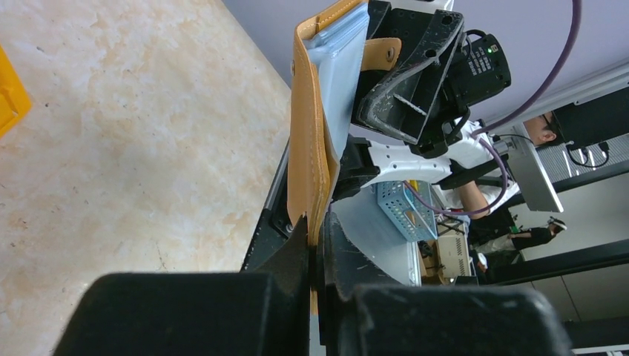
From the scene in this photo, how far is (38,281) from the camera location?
0.784 feet

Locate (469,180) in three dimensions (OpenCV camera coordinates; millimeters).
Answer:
(276, 5, 587)

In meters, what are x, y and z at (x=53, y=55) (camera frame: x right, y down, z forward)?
(-0.260, -0.119, 0.309)

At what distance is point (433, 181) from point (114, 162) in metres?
0.497

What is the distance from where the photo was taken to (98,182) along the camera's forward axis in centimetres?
30.0

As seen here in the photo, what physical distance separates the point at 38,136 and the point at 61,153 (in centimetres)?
2.0

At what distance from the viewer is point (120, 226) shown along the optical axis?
302 mm

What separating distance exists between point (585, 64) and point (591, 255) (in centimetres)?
397.6

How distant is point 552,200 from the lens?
2.927 ft

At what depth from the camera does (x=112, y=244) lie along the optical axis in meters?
0.291

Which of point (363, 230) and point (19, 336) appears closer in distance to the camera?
point (19, 336)

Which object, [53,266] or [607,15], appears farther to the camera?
[607,15]

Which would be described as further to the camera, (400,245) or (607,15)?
(400,245)

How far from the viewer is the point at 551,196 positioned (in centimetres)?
89.1

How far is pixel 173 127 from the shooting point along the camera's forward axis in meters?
0.399

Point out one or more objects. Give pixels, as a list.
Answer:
- tan leather (308, 148)

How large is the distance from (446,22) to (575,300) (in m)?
4.627

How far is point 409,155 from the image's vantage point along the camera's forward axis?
0.540 meters
